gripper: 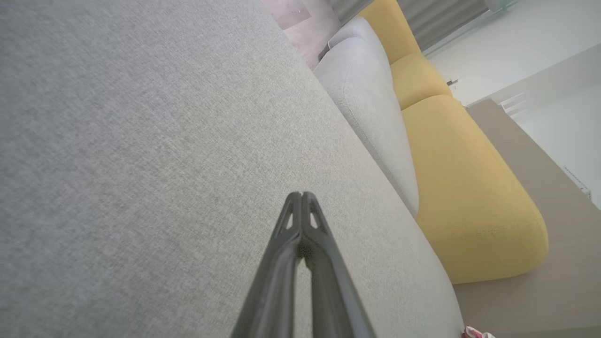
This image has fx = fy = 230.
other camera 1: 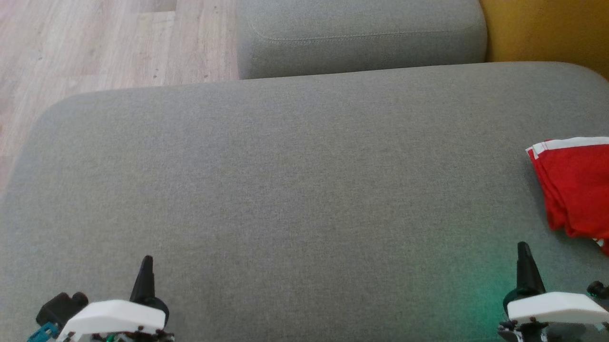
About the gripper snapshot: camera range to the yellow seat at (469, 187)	856 mm
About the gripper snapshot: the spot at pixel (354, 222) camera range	274 mm
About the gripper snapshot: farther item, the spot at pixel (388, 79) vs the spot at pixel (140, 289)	the spot at pixel (388, 79)
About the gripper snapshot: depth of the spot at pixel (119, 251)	108 mm
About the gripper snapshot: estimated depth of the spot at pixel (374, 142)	695 mm
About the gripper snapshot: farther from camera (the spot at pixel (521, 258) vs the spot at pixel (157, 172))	the spot at pixel (521, 258)
